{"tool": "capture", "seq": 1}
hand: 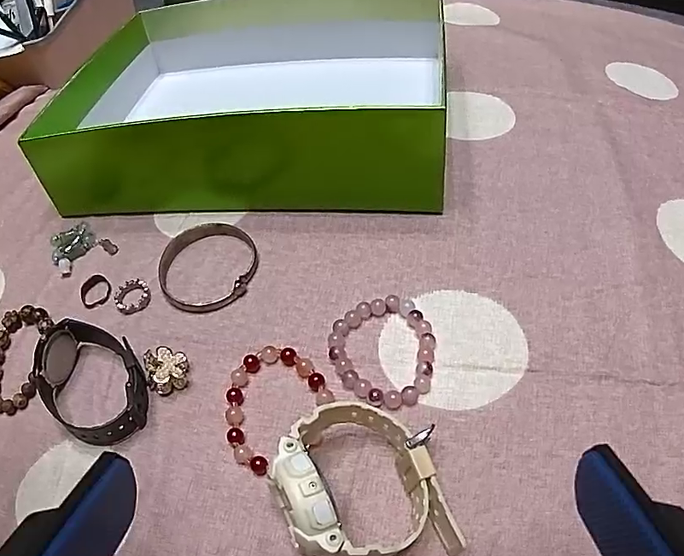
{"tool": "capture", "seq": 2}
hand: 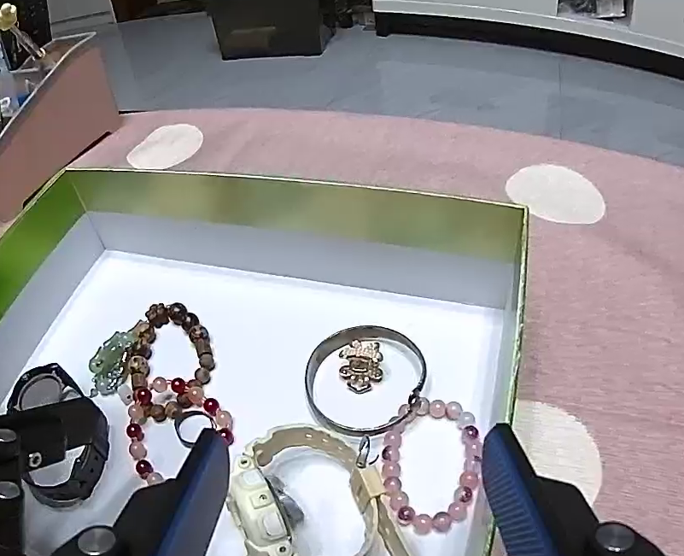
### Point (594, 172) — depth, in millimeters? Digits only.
363

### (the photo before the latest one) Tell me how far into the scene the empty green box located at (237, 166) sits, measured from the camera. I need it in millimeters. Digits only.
301

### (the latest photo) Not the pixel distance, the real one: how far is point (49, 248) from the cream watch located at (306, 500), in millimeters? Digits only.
221

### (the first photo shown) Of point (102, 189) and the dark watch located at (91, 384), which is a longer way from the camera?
point (102, 189)

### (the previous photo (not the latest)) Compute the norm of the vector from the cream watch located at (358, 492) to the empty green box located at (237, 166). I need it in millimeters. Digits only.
193

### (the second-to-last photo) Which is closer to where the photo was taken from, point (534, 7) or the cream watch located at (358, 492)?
cream watch located at (358, 492)

